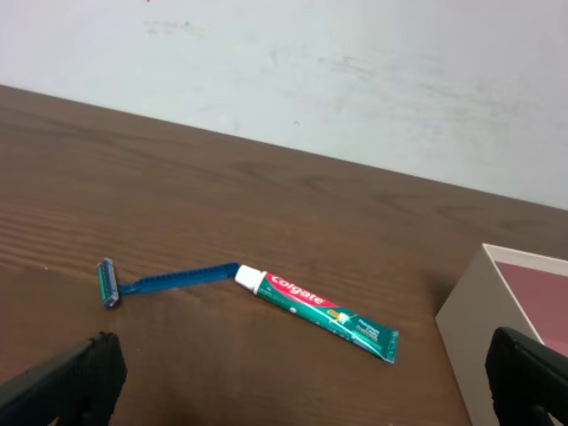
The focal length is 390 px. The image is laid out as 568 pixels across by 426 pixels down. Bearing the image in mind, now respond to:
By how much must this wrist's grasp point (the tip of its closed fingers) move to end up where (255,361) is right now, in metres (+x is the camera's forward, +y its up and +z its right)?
(0.187, -0.075, -0.023)

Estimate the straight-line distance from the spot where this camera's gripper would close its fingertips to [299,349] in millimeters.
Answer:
217

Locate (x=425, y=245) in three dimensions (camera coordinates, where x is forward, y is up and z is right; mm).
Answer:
(466, -40, 174)

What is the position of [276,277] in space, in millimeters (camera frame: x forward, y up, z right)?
(328, -55, -6)

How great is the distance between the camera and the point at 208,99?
1.918 ft

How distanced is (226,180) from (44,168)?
20.2cm

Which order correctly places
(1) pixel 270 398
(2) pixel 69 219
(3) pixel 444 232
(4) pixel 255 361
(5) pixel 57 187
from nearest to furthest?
1. (1) pixel 270 398
2. (4) pixel 255 361
3. (2) pixel 69 219
4. (5) pixel 57 187
5. (3) pixel 444 232

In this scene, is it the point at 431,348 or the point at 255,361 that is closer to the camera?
the point at 255,361

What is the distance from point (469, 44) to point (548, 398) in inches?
22.35

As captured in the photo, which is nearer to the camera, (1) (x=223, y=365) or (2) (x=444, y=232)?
(1) (x=223, y=365)

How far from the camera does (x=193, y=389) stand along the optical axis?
0.254 meters

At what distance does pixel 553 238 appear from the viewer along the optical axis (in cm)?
55.8

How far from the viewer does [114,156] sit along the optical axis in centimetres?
48.4

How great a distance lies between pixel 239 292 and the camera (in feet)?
1.100

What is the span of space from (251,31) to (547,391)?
54.9cm

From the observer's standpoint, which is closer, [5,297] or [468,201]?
[5,297]

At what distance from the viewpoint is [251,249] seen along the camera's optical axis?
0.389m

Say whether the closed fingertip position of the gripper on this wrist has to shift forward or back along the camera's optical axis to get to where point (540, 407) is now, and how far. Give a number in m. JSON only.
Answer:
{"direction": "back", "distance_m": 0.020}

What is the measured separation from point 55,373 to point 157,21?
55.9cm

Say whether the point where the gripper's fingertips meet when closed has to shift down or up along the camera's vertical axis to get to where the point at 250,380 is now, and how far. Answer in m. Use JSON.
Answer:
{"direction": "down", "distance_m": 0.083}

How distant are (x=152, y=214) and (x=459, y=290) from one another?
30.6cm

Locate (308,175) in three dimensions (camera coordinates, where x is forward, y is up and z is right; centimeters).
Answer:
(55.2, 5.3, 3.5)

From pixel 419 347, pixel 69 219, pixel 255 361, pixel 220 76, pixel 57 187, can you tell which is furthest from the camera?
pixel 220 76

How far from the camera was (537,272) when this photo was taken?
32.4 centimetres

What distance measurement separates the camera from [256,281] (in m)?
0.327

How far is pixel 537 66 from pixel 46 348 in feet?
2.175

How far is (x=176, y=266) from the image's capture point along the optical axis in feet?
1.137
